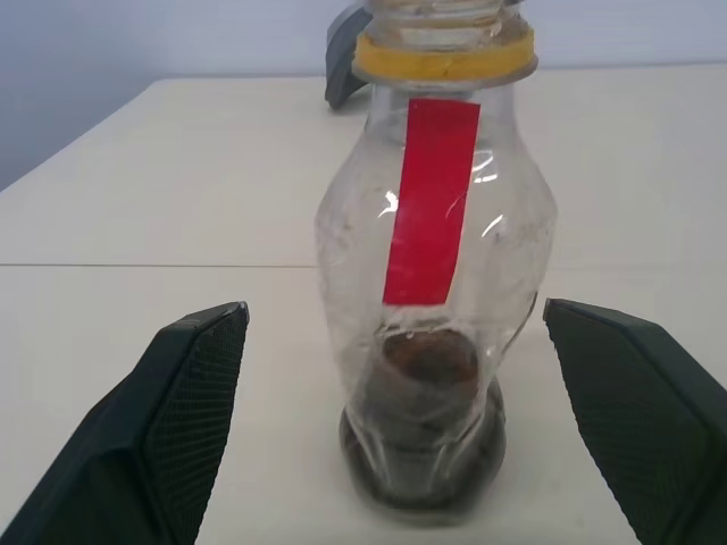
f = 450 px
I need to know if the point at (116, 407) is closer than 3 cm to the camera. No
